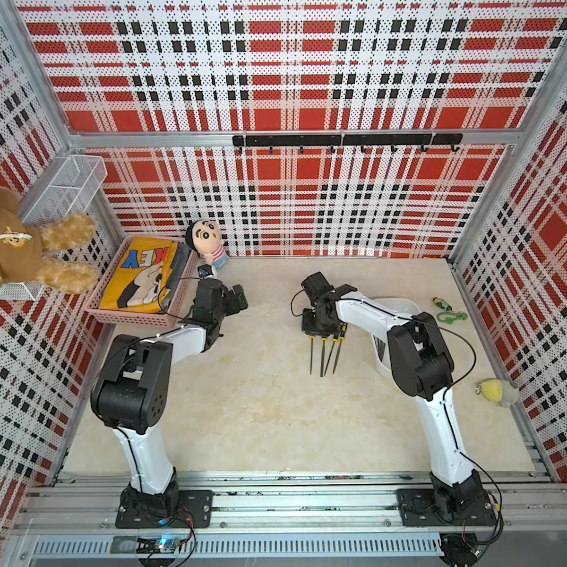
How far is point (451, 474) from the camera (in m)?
0.63
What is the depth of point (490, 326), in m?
1.09
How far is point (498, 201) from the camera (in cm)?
104.8
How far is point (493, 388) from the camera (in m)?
0.88
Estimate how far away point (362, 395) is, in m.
0.92
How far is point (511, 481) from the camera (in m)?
0.81
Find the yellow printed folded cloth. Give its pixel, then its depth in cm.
(140, 280), 108.7 cm
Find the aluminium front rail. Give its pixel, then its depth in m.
(309, 498), 0.775 m
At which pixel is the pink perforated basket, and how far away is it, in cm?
(142, 318), 102.1 cm
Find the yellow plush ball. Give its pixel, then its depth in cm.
(492, 388), 87.7 cm
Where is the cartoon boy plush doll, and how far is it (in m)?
(203, 235), 1.106 m
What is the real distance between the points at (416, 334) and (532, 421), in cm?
56.3
